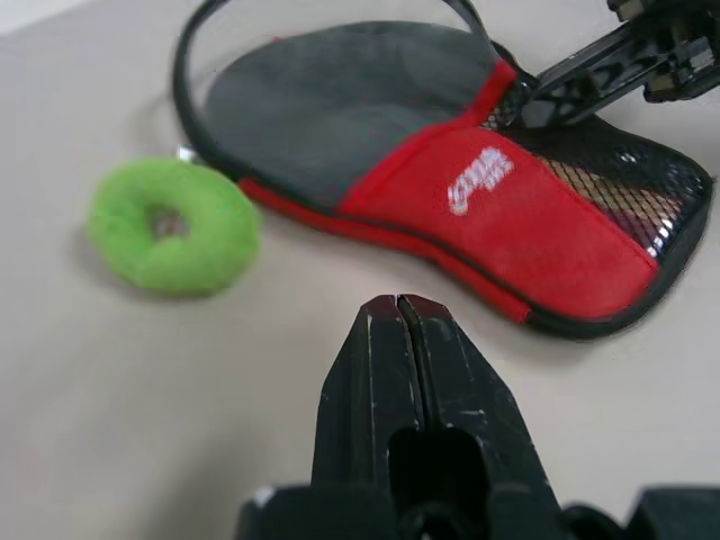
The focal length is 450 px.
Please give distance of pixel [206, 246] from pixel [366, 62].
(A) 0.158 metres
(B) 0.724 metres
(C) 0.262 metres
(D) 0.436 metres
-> A
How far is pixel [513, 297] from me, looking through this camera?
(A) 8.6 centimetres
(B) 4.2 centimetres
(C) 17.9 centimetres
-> C
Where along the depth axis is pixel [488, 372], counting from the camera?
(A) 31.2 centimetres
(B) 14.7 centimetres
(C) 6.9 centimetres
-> C
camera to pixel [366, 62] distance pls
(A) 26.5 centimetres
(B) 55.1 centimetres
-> A
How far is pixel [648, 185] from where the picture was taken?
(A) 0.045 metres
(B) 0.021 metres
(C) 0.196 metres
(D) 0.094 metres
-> C
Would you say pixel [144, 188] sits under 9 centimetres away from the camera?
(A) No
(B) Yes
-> A
